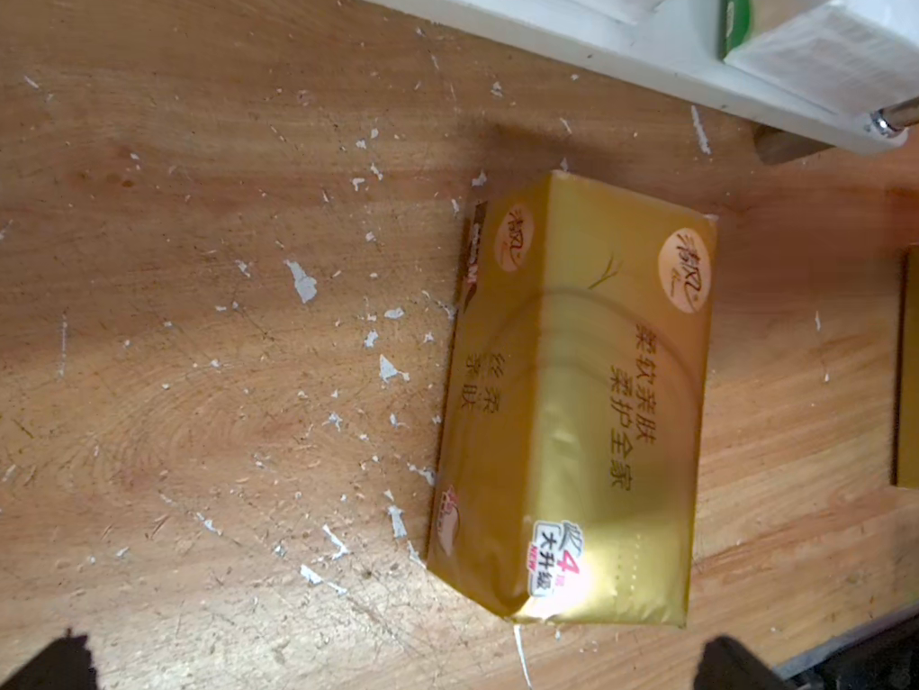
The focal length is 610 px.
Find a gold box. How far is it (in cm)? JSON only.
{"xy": [568, 397], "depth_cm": 22.1}
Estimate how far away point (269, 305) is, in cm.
25.1
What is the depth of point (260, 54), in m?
0.256
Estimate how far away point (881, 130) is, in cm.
31.2
